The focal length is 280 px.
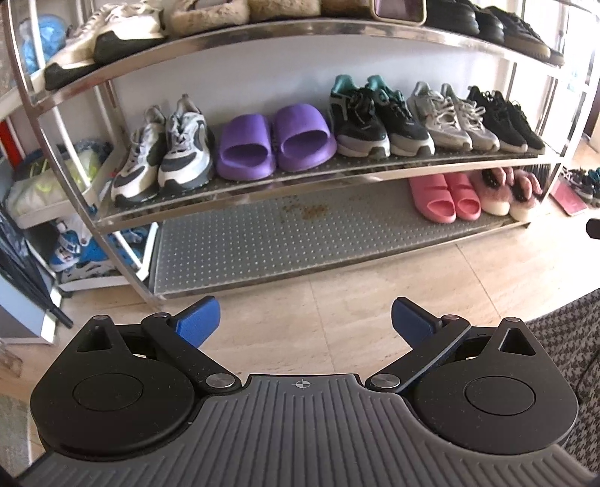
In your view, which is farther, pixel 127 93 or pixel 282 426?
pixel 127 93

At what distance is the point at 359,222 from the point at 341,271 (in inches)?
5.86

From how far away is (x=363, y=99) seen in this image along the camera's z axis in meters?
0.501

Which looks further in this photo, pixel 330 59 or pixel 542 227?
pixel 542 227

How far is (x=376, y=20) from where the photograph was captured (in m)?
0.304

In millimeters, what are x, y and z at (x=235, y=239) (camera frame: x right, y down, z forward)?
(-192, 12, 746)

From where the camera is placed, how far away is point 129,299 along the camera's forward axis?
2.198ft

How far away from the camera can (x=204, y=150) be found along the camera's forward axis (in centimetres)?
46.5

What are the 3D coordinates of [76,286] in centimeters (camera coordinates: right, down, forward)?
(-68.4, 15.4, 61.8)

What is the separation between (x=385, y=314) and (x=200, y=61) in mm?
733

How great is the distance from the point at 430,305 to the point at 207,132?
0.646 m

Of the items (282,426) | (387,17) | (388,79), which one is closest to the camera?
(282,426)

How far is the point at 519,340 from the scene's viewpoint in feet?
0.230

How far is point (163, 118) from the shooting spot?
19.42 inches

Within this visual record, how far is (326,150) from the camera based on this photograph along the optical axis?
463 millimetres

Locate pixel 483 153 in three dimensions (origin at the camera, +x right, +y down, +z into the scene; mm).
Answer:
(385, -177, 509)

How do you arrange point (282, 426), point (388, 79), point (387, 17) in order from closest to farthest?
1. point (282, 426)
2. point (387, 17)
3. point (388, 79)

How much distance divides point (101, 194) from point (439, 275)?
0.845 metres

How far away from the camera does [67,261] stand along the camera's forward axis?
566 mm

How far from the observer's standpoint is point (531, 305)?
0.606m

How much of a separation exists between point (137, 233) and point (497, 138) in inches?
37.78

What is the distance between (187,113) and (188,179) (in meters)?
0.159

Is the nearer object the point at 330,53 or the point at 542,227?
the point at 330,53
